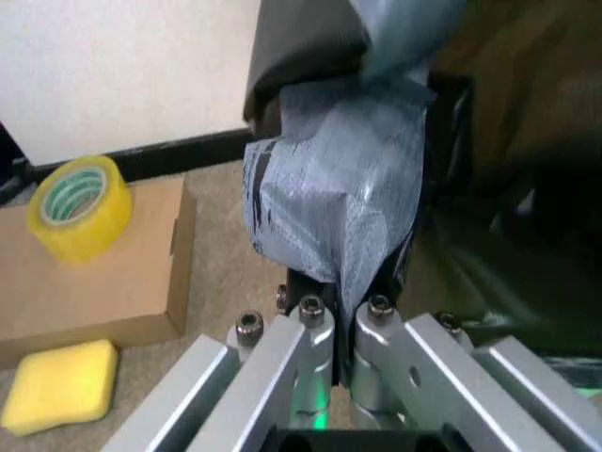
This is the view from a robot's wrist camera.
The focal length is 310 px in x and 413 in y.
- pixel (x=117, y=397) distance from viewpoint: 38.1 cm
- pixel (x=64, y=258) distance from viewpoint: 42.1 cm
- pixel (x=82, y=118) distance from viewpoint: 49.3 cm
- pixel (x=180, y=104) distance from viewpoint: 50.8 cm
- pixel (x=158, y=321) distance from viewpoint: 39.2 cm
